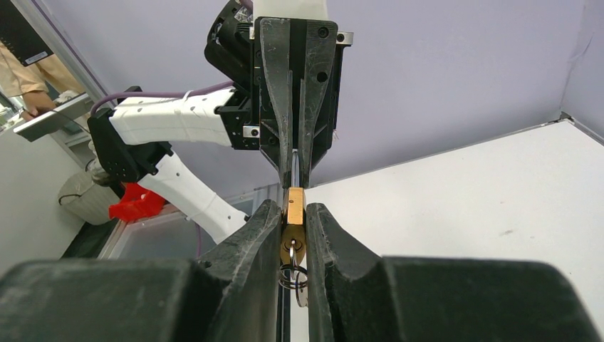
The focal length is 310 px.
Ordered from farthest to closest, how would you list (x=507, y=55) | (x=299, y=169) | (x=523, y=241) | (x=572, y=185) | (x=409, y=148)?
(x=409, y=148)
(x=507, y=55)
(x=572, y=185)
(x=523, y=241)
(x=299, y=169)

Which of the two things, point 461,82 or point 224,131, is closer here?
point 224,131

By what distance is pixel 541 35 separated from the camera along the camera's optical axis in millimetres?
654

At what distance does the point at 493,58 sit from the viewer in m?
0.682

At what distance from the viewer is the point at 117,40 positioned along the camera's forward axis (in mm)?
635

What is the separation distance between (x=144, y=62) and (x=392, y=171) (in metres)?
0.637

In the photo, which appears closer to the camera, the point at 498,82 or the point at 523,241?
the point at 523,241

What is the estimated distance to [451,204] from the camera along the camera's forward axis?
653 mm

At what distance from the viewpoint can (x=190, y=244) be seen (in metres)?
0.826

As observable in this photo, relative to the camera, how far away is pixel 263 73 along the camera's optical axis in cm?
23.1

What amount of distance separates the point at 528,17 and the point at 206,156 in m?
0.807

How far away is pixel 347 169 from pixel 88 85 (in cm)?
65.7

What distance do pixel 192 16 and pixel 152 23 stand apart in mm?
84

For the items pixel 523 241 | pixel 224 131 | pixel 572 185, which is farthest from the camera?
pixel 572 185

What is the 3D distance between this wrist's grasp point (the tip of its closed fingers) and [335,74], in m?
0.144

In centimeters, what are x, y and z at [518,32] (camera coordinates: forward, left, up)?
(64.9, -46.7, 29.3)

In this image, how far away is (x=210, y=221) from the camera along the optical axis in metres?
0.546

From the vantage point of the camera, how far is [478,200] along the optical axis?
2.092 ft

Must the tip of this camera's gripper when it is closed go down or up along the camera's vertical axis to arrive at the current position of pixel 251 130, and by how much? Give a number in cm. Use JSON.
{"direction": "up", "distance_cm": 5.4}

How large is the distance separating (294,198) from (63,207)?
295.0 cm

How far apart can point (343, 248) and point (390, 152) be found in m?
0.781

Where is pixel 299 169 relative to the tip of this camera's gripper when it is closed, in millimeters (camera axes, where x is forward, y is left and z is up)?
(48, -2, 18)

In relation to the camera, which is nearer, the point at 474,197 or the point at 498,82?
the point at 474,197

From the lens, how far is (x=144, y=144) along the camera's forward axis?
0.477m

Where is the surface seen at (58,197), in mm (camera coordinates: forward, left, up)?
(2404, 1906, -218)

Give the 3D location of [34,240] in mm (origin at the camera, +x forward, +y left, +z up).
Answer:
(2133, 1862, -499)

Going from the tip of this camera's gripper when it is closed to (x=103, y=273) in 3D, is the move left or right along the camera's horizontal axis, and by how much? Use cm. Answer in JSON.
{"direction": "left", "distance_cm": 1.9}
